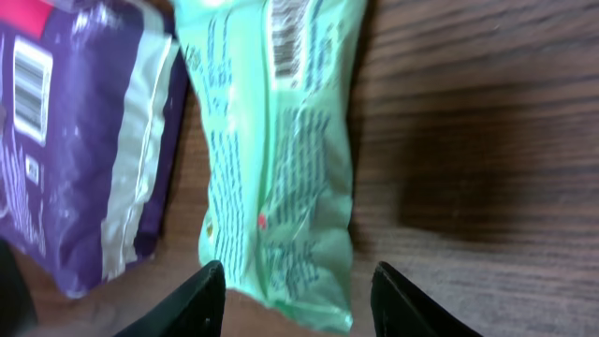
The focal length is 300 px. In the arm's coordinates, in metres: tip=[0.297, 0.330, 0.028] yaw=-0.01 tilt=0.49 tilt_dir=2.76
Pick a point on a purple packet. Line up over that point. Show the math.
Purple packet: pixel (94, 75)
Spot straight below the gripper: (312, 259)
Offset right in the picture ≈ -0.076 m
Offset up in the picture ≈ 0.061 m
Picture right, in the arm's axes = (cos(yaw), sin(yaw)) = (cos(-0.01), sin(-0.01)) = (1.000, -0.010)
Picture up, in the arm's axes = (-sin(yaw), cos(yaw)) = (0.010, 1.000)
Move = offset right · picture right + offset up · picture up = -0.076 · (1.000, -0.010) + 0.061 · (0.010, 1.000) = (-0.075, 0.062) m
New position = tip + move = (0.297, 0.330) + (-0.075, 0.062) = (0.222, 0.392) m
Length of the move = √((-0.075)² + 0.062²) = 0.097 m
Lined up before moving (within 0.02 m)? 0.097 ≥ 0.02, so no
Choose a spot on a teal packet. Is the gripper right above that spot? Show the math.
Teal packet: pixel (269, 48)
Spot straight below the gripper: (312, 259)
Offset right in the picture ≈ -0.015 m
Offset up in the picture ≈ 0.070 m
Picture right, in the arm's axes = (cos(yaw), sin(yaw)) = (cos(-0.01), sin(-0.01)) = (1.000, -0.010)
Picture up, in the arm's axes = (-sin(yaw), cos(yaw)) = (0.010, 1.000)
Move = offset right · picture right + offset up · picture up = -0.015 · (1.000, -0.010) + 0.070 · (0.010, 1.000) = (-0.014, 0.070) m
New position = tip + move = (0.297, 0.330) + (-0.014, 0.070) = (0.283, 0.400) m
Length of the move = √((-0.014)² + 0.070²) = 0.071 m
Lined up (within 0.02 m)? 0.071 ≥ 0.02, so no
